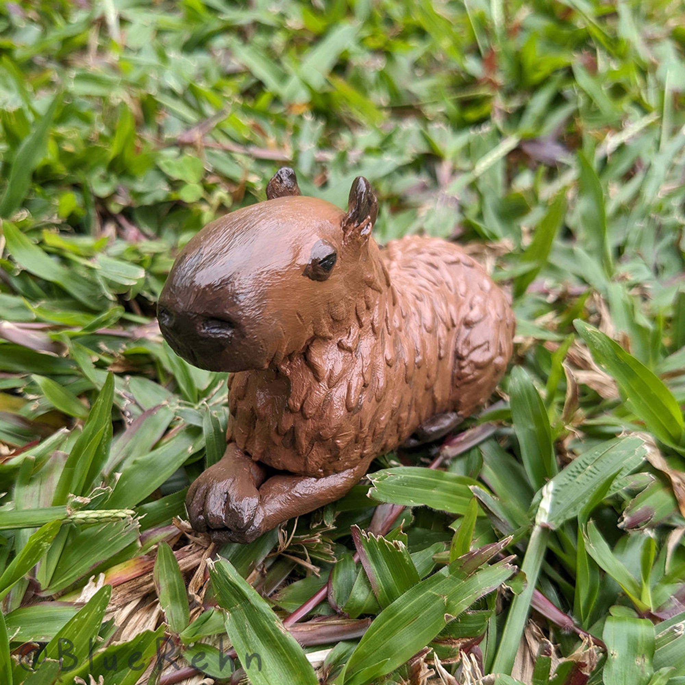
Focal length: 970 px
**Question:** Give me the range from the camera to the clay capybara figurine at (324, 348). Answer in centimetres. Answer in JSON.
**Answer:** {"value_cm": 18.5}

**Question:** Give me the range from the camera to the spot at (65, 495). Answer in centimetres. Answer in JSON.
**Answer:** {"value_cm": 19.9}

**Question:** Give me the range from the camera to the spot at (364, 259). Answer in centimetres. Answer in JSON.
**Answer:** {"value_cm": 18.4}

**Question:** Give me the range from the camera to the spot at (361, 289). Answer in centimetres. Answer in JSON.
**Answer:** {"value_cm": 18.5}

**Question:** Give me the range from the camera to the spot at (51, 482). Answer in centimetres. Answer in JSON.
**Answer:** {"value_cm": 20.4}

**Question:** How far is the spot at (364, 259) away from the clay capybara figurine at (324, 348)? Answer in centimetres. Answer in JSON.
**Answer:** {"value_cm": 1.9}

